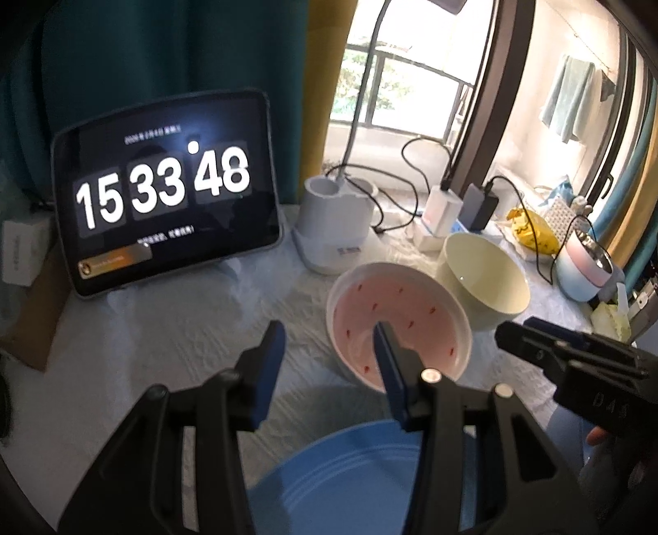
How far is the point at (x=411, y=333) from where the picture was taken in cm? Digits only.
22.2
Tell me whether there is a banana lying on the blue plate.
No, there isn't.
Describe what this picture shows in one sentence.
A two-jawed black gripper reaches over a table with a white covering that holds bowls, a blue plate and a screen showing a clock, next to a window with curtains.
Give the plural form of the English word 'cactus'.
Cacti or cactuses
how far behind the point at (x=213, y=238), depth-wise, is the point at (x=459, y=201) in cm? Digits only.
5.2
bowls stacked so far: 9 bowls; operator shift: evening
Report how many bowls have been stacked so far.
9 bowls
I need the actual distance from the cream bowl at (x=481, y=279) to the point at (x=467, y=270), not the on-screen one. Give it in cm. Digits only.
2.5
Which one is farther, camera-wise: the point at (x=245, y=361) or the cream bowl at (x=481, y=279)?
cream bowl at (x=481, y=279)
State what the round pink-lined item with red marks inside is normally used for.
Holding food
